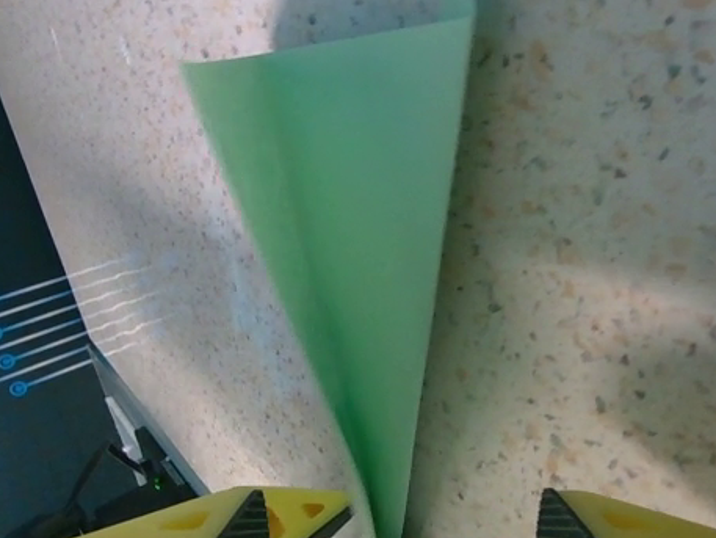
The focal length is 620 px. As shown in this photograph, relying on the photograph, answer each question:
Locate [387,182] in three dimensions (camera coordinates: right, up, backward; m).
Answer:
(0.006, 0.017, -0.126)

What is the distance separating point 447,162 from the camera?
0.357 ft

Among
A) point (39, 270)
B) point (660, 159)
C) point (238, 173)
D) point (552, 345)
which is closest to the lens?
point (660, 159)

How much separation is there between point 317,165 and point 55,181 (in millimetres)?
445

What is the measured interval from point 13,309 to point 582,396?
75.2cm

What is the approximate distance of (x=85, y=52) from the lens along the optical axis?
0.985 ft

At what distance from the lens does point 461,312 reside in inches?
4.90

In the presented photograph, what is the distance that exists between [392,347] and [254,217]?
6.5 cm

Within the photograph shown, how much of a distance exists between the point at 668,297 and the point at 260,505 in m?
0.065

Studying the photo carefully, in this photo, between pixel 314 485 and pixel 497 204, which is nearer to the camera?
pixel 497 204

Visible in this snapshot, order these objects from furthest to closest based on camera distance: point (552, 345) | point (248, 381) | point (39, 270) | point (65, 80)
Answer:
point (39, 270)
point (65, 80)
point (248, 381)
point (552, 345)

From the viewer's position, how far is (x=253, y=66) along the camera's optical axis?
0.504 feet

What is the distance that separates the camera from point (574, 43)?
0.274 ft

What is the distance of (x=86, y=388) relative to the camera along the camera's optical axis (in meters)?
0.780

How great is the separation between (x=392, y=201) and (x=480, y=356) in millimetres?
36

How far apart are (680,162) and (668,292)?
1.9cm

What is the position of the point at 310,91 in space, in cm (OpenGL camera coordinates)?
(-1.0, 3.8, -13.5)

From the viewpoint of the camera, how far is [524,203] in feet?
0.330

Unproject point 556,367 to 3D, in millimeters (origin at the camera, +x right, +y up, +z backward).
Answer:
(35, -18, -106)

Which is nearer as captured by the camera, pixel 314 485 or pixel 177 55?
pixel 177 55

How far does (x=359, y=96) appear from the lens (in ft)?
0.401

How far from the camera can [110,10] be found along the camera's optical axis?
24.6cm

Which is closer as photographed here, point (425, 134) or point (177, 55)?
point (425, 134)
